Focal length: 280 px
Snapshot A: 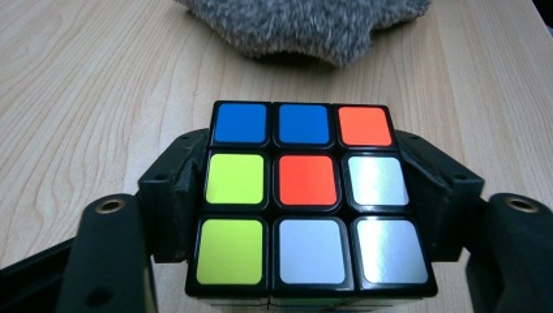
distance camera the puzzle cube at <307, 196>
0.080 m from the camera.
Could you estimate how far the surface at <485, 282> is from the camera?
Roughly 0.062 m from the viewpoint.
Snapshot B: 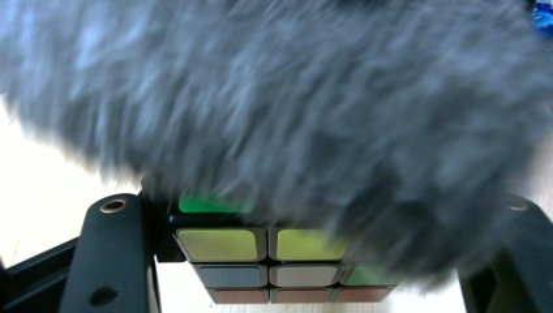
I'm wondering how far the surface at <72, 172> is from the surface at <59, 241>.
Close to 0.059 m.
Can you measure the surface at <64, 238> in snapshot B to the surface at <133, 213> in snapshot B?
That's roughly 0.176 m.
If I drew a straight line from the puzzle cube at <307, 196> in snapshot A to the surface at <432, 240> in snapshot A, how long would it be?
I'd say 0.035 m.
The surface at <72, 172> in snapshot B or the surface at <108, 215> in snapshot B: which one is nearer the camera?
I'd say the surface at <108, 215> in snapshot B.
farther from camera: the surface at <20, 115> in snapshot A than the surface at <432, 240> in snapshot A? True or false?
true
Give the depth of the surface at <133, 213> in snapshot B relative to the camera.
It's roughly 0.073 m from the lens.
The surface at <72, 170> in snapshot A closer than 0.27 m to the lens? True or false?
true
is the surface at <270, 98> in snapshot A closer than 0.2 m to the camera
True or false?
true
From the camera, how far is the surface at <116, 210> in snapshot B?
Estimated at 0.075 m.
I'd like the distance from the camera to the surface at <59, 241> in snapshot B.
The depth is 0.199 m.
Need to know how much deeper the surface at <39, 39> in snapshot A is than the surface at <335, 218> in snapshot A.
The gap is 0.113 m.
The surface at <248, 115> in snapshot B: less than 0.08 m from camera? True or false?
true
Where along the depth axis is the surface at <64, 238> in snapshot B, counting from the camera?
Around 0.200 m.
